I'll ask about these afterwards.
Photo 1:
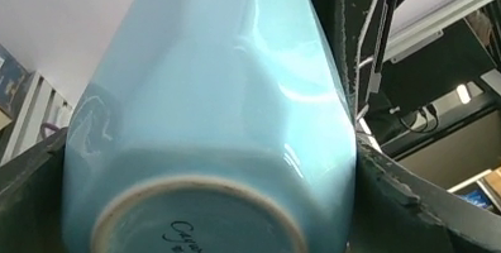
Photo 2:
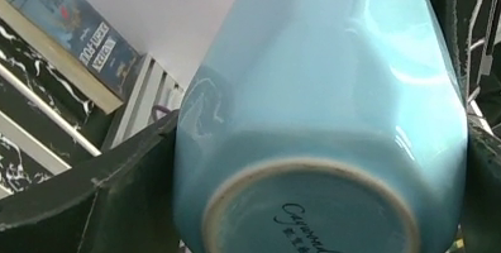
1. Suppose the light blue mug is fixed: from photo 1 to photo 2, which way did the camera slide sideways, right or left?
left
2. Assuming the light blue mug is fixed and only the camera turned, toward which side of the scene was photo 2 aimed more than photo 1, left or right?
left
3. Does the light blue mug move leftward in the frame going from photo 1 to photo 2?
no
